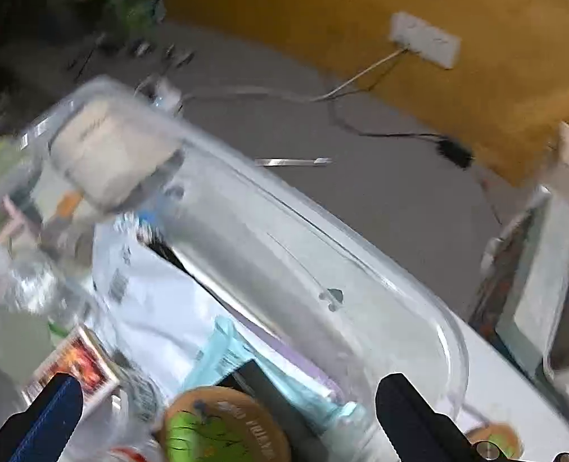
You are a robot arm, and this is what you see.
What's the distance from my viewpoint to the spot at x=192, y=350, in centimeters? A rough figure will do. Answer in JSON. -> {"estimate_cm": 30}
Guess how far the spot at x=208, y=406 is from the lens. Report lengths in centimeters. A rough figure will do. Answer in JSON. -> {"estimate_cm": 20}
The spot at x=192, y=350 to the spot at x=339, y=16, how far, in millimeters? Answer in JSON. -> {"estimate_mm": 909}
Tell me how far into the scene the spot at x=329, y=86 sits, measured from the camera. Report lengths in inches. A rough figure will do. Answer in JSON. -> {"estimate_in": 37}
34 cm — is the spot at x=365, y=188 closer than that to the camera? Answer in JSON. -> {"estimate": false}
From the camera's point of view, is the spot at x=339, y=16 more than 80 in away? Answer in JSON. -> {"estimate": false}
